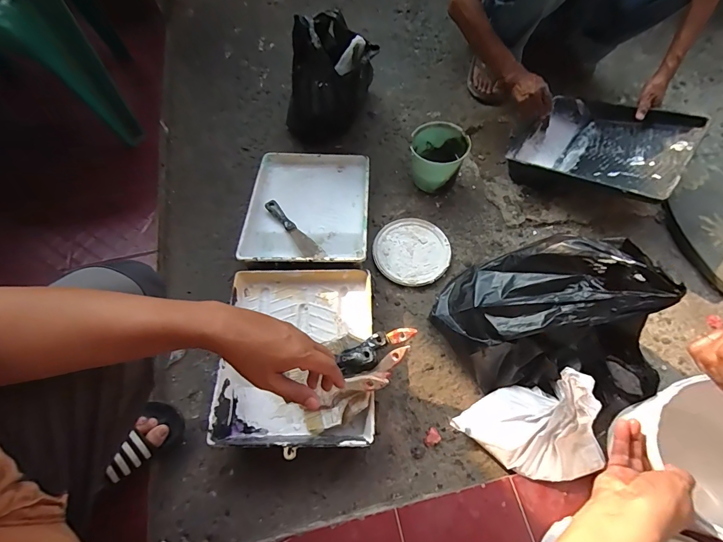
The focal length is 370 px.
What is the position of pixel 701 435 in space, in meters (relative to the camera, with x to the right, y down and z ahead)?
(0.523, 0.253, 0.567)

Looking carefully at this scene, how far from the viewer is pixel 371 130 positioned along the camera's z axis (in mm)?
1068

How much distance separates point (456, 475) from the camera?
2.181 ft

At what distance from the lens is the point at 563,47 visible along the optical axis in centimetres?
106.2

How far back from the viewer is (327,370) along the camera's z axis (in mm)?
416

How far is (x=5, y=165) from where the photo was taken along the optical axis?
1117 millimetres

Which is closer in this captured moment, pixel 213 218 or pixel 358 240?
pixel 358 240

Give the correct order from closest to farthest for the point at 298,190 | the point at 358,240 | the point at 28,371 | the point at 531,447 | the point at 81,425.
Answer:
the point at 28,371 → the point at 81,425 → the point at 531,447 → the point at 358,240 → the point at 298,190

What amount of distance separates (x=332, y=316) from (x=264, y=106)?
0.821 meters

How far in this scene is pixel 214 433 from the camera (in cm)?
66.6

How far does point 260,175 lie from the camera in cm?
99.6

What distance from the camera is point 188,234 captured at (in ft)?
3.252

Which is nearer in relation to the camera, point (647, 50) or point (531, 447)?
point (531, 447)

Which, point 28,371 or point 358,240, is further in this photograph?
point 358,240

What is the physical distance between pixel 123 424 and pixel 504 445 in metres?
0.579

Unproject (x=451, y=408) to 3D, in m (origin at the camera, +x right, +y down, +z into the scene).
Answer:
(0.176, 0.269, 0.721)

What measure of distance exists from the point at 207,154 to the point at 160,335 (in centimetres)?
97.4

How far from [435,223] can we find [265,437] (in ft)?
2.017

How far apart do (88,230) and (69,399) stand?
77.4 cm

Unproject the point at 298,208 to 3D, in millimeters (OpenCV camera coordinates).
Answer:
(-163, -162, 959)

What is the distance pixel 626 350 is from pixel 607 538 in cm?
41.5

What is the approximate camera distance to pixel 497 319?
0.676m

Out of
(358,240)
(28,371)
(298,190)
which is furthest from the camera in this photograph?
(298,190)
